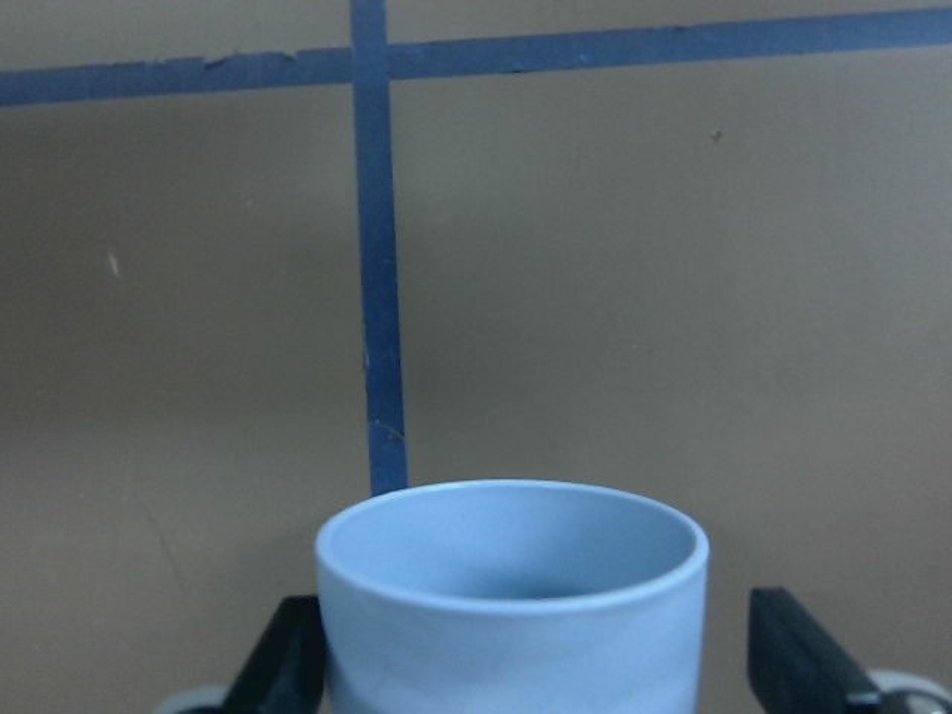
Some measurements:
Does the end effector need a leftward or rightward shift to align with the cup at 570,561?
Right

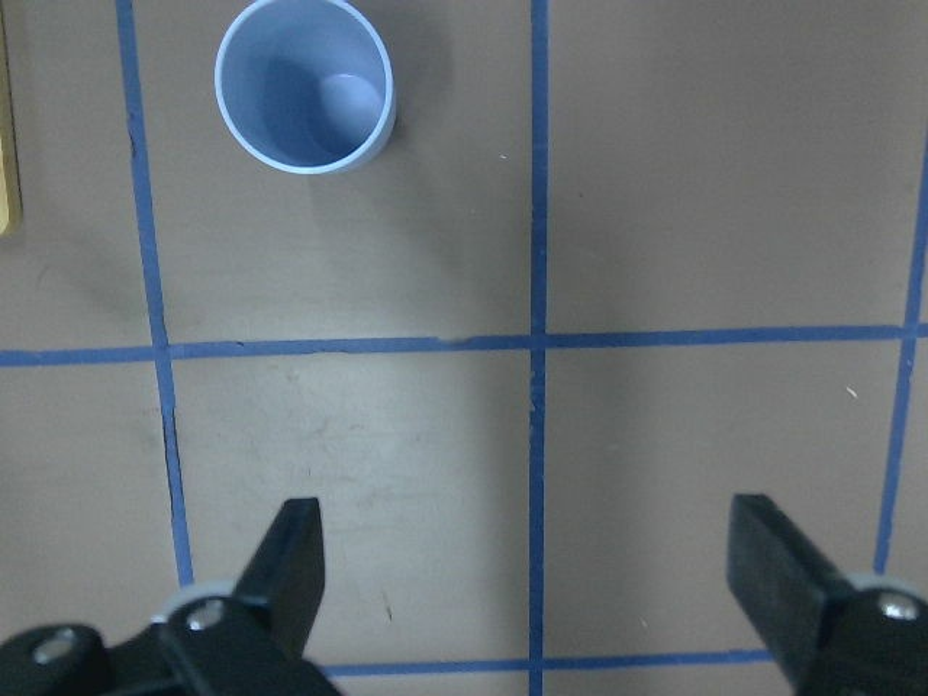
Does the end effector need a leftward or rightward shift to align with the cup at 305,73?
Left

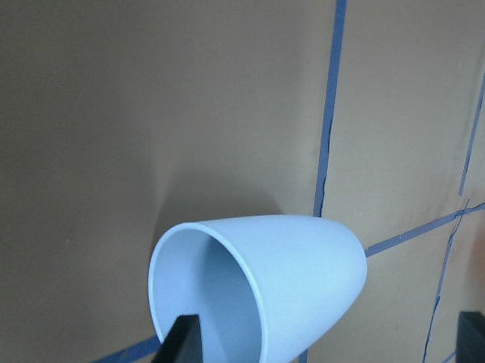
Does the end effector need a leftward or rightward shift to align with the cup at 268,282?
Left

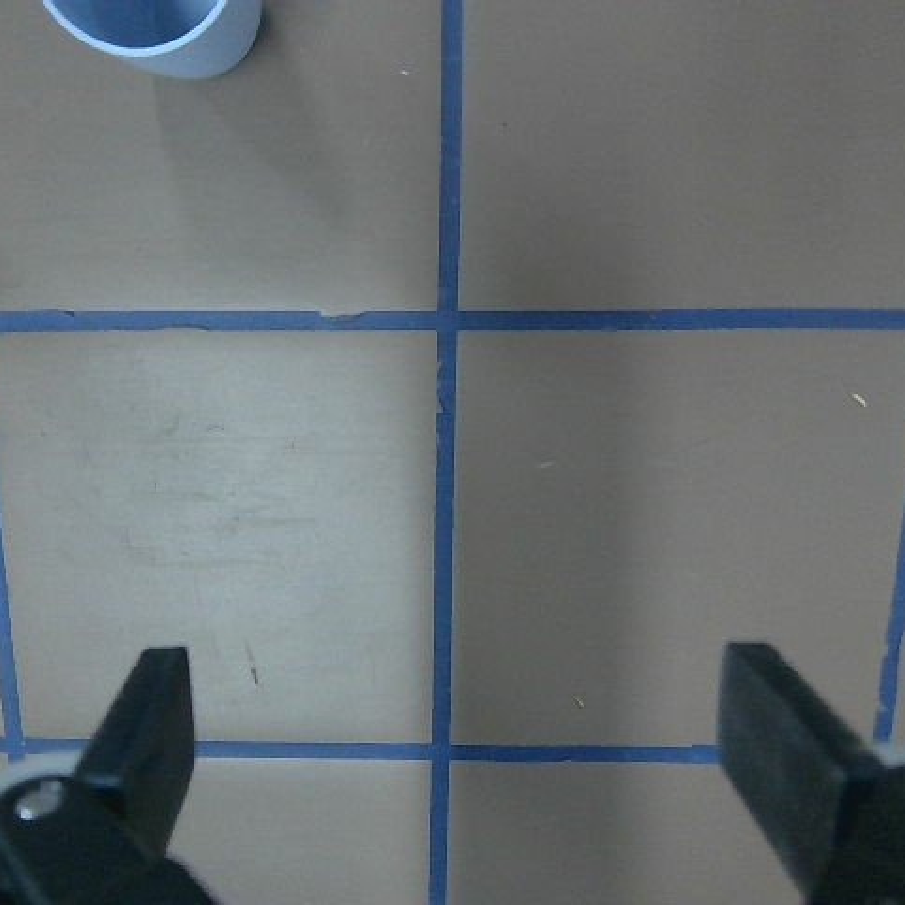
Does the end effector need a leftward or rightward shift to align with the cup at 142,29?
Left

